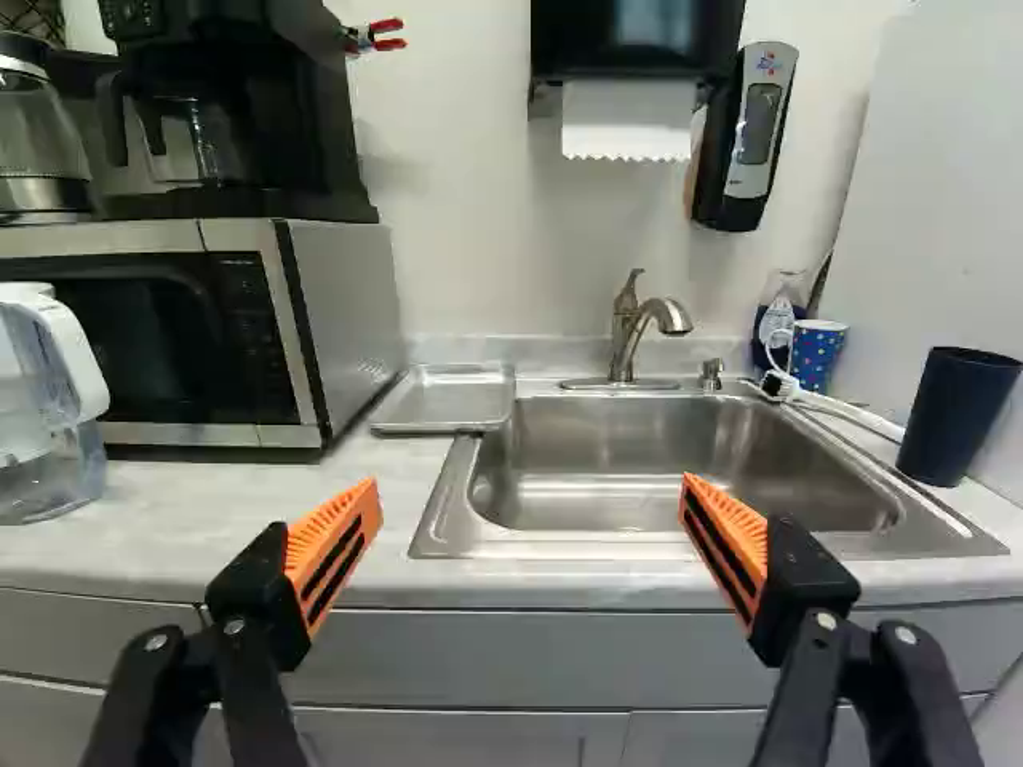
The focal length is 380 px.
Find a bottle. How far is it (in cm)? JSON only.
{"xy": [779, 304], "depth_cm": 79.6}
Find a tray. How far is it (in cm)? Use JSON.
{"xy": [443, 398], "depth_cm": 80.5}
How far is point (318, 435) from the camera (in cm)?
53.1
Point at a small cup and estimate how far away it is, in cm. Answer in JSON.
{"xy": [816, 357], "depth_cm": 73.0}
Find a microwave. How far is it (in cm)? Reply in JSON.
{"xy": [344, 304], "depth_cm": 58.7}
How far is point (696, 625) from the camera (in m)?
0.382
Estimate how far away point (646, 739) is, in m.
0.434
